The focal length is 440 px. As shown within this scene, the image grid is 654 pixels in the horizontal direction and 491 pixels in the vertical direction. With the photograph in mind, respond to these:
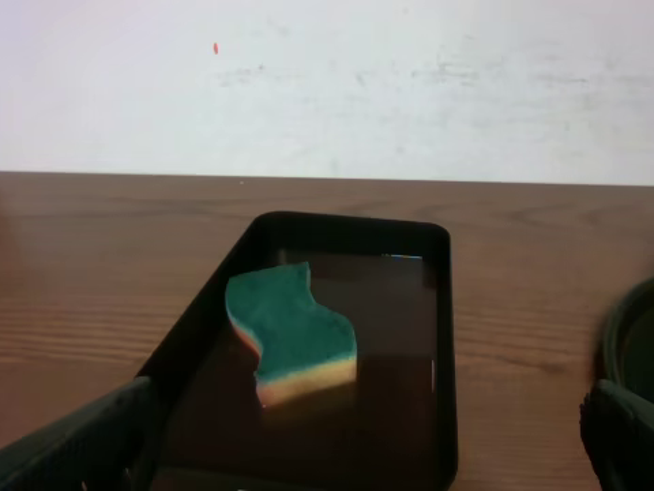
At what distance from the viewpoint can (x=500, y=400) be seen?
0.951ft

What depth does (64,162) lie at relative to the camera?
0.658 meters

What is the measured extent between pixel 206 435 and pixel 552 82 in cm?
52.7

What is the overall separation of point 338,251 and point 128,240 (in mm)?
227

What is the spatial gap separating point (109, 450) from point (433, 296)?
329mm

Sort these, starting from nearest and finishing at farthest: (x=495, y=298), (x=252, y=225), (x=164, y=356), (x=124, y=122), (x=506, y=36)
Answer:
1. (x=164, y=356)
2. (x=495, y=298)
3. (x=252, y=225)
4. (x=506, y=36)
5. (x=124, y=122)

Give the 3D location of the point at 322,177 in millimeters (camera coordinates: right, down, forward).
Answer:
(-5, -94, 623)

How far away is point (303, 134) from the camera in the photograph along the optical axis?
0.588 meters

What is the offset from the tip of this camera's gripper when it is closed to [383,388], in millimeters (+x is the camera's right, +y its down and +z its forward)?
(30, 64, 208)

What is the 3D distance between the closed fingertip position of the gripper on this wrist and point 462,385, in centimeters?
23.5

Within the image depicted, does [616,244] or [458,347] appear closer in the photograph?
[458,347]

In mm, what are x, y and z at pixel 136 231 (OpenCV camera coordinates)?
(-208, -16, 512)

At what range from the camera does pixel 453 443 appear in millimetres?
229

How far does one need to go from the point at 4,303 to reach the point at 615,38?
0.684 meters

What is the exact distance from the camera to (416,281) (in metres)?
0.401

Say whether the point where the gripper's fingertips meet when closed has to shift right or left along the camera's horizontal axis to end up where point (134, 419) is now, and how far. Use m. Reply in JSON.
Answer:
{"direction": "left", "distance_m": 0.046}

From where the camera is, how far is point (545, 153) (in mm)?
562

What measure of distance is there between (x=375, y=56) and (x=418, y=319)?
33.1cm

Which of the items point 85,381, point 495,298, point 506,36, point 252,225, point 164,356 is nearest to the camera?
point 164,356

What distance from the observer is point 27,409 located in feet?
1.016

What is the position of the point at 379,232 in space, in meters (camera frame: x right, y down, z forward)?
(0.052, -0.013, 0.427)

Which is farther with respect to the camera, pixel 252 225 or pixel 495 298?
pixel 252 225

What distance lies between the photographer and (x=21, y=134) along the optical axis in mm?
643

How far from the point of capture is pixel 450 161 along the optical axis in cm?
58.4

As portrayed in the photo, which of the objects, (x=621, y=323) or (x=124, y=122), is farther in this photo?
(x=124, y=122)

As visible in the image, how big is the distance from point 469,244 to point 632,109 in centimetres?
29.8

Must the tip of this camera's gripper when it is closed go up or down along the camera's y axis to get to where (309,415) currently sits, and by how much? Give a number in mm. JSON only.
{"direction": "down", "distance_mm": 76}
